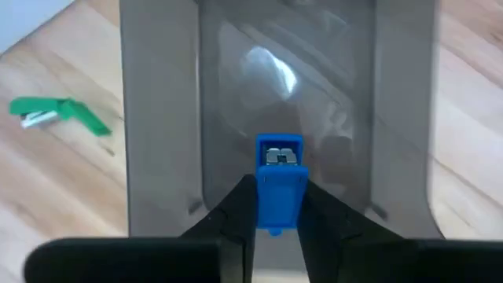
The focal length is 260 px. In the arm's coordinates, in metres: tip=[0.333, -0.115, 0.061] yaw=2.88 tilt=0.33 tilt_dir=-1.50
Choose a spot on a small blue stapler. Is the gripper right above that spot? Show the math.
Small blue stapler: pixel (279, 169)
Where the gripper would land: (277, 186)
Gap right in the image ≈ 0.001 m
Gap up in the image ≈ 0.011 m
Image right, in the arm's axes = (cos(yaw), sin(yaw)) = (cos(2.88), sin(2.88)) = (-0.966, 0.259)
Image up, in the arm's axes = (-sin(yaw), cos(yaw)) = (-0.259, -0.966)
Move = gap right × image right + gap up × image up = 0.001 × (-0.966, 0.259) + 0.011 × (-0.259, -0.966) = (-0.004, -0.010) m
New position = tip + move = (0.333, -0.115) + (-0.004, -0.010) = (0.329, -0.125) m
Distance to move = √((-0.004)² + (-0.010)²) = 0.011 m
Lined up (within 0.02 m)? 0.011 < 0.02, so yes
